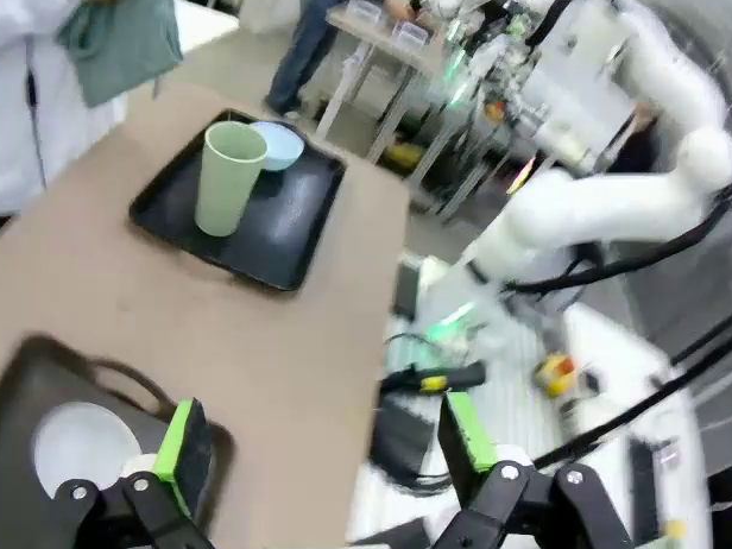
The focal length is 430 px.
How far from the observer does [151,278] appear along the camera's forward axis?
1.782 ft

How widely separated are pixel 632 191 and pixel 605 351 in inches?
24.16

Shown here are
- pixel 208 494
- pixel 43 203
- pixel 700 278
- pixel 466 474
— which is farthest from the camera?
pixel 700 278

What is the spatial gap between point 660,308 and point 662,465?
2.588 meters

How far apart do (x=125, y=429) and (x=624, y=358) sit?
4.001ft

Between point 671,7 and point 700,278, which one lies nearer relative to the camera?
point 671,7

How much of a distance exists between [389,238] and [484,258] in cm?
19.1

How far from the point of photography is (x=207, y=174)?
0.537 meters

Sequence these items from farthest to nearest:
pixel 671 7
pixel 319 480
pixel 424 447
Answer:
1. pixel 671 7
2. pixel 424 447
3. pixel 319 480

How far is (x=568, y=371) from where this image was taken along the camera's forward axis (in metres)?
0.915

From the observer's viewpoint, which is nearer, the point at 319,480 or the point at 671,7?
the point at 319,480

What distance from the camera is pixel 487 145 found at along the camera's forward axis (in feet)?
7.223

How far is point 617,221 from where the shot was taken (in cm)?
61.9

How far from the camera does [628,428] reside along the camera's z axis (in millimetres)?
897

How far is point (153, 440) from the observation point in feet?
1.365

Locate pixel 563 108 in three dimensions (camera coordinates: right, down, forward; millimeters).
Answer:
(1082, -905, 2072)

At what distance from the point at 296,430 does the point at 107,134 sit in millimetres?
615

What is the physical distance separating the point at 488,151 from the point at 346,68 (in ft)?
2.876

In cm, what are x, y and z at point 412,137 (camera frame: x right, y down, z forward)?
(31.8, -92.4, 280.1)

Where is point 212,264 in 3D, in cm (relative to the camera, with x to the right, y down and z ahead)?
(-22.3, -1.5, 59.9)

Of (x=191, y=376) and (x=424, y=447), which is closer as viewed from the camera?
(x=191, y=376)

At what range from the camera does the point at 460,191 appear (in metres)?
2.405

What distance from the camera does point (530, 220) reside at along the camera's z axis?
0.682m
